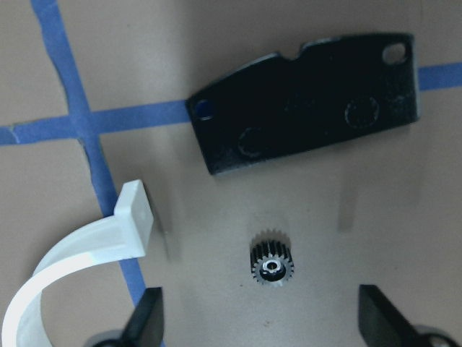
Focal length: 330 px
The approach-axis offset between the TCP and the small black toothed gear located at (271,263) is 0.8 cm.
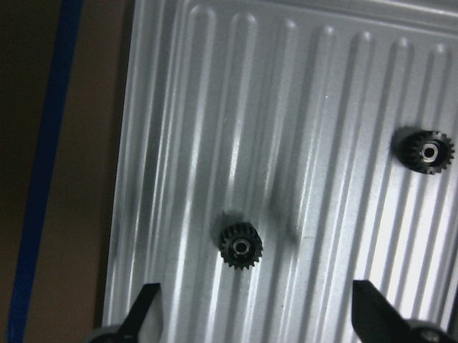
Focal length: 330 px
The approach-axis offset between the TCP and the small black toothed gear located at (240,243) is 1.0 cm.
